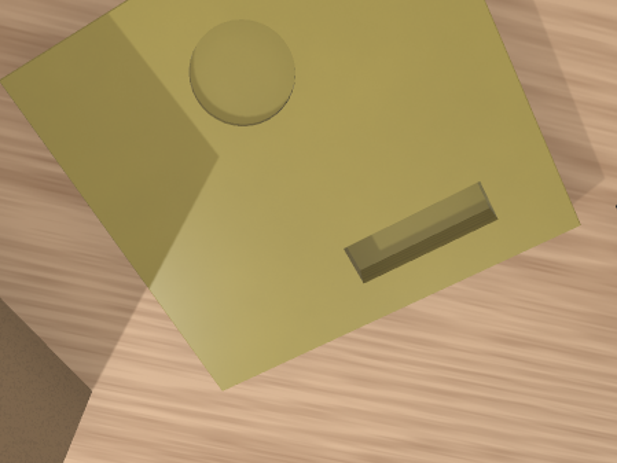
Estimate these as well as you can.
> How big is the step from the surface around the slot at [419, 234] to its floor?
0.012 m
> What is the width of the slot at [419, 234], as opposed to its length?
0.019 m
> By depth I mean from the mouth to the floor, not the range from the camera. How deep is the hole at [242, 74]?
0.003 m
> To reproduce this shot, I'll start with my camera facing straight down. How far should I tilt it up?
24°
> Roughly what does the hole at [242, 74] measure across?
0.040 m
